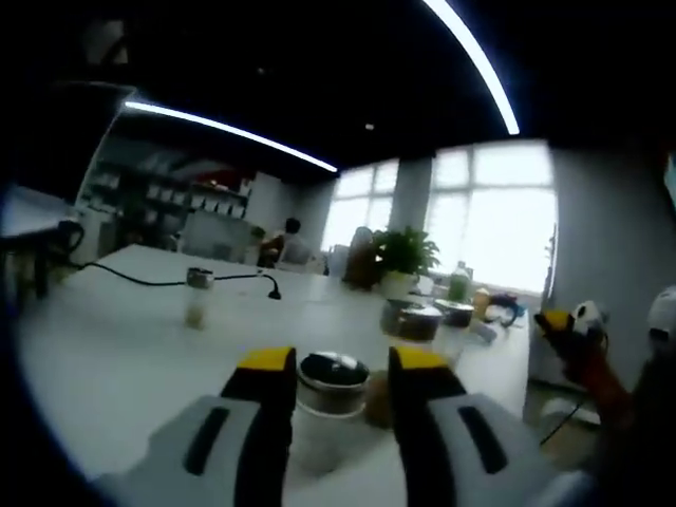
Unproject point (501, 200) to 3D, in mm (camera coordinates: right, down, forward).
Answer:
(1816, -583, 2027)

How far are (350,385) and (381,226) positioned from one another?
3.48 m

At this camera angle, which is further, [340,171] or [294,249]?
[340,171]

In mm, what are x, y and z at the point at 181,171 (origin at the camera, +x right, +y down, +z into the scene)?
(-3651, -1774, 3730)

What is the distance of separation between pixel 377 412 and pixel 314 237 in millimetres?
4867

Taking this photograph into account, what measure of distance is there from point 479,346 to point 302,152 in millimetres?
3988

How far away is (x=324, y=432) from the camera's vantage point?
142 mm

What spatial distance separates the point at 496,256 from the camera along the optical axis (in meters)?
2.00

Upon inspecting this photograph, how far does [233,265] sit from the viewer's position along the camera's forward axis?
0.96 meters

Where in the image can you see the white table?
[127, 358]

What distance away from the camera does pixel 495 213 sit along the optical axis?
207.2 centimetres

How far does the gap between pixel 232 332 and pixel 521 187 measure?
2.79 metres

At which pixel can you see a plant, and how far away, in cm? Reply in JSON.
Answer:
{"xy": [402, 254], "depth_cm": 104.6}

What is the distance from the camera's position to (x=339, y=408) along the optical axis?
0.332 ft

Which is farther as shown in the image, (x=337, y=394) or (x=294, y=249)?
(x=294, y=249)

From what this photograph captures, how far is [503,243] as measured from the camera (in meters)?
1.96

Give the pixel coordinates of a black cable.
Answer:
[158, 284]

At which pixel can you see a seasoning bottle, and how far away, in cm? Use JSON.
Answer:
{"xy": [332, 393], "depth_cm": 10.1}

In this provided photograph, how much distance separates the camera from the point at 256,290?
1.999 feet

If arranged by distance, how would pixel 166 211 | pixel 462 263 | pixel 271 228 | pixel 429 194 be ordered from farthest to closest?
pixel 271 228
pixel 166 211
pixel 429 194
pixel 462 263

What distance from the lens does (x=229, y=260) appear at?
1345 millimetres
